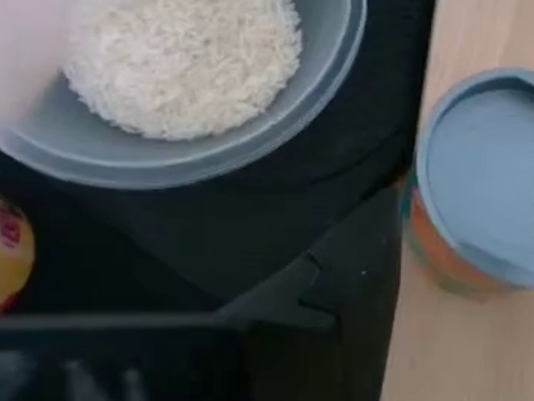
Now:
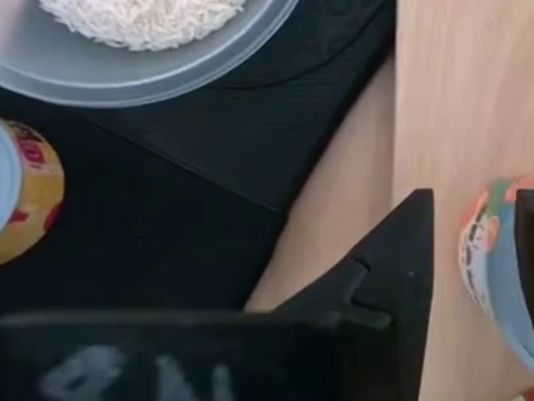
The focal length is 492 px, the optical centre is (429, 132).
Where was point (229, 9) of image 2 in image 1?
[251, 110]
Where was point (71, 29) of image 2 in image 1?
[91, 110]
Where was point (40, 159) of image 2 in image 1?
[15, 238]
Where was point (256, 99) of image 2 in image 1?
[260, 202]
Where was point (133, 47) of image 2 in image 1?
[148, 135]
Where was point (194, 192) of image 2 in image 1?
[171, 296]
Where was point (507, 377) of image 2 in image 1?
out of view
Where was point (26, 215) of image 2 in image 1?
out of view
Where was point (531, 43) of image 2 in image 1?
out of view
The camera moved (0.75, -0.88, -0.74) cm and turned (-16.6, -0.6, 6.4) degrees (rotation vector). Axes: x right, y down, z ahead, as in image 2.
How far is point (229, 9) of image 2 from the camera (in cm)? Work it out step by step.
Same point in image 1: (251, 110)
Lens distortion: small
Without the rotation = (251, 110) rotated by (16.6, 0.6, -6.4) degrees = (238, -17)
Parallax in y = -17 - 9 = -26 px
Pixels from centre = -17 - 132 = -149 px
Depth = (focal length × move down - pixels from centre × move ahead) / parallax = (492 × (-0.88) - (-149) × (-0.74)) / (-26) = (-432.96 - 110.26) / (-26) = -543.22 / (-26) = 20.9 cm
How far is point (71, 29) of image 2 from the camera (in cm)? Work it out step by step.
Same point in image 1: (91, 110)
Lens distortion: small
Without the rotation = (91, 110) rotated by (16.6, 0.6, -6.4) degrees = (75, 2)
Parallax in y = 2 - 29 = -27 px
Pixels from centre = 2 - 132 = -130 px
Depth = (focal length × move down - pixels from centre × move ahead) / parallax = (492 × (-0.88) - (-130) × (-0.74)) / (-27) = (-432.96 - 96.2) / (-27) = -529.16 / (-27) = 19.6 cm
